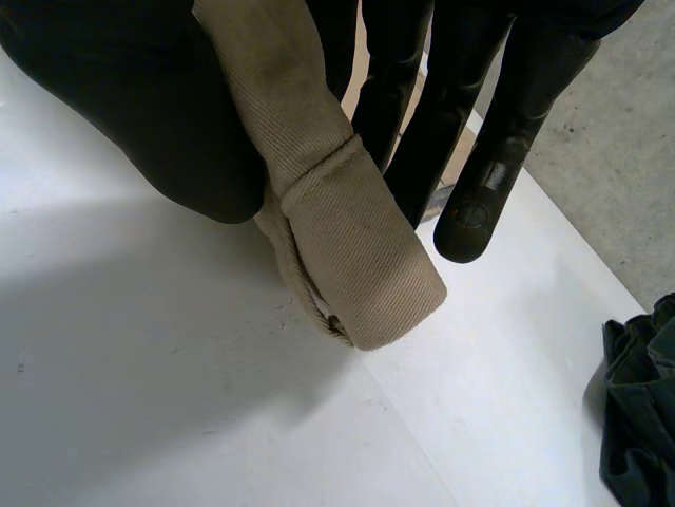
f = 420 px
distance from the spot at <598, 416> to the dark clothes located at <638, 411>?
4.5 cm

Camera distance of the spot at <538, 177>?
60.8 cm

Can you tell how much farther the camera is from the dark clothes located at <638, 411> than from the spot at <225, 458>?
11.5 cm

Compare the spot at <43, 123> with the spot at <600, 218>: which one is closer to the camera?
The spot at <43, 123>

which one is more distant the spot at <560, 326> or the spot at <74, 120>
The spot at <560, 326>

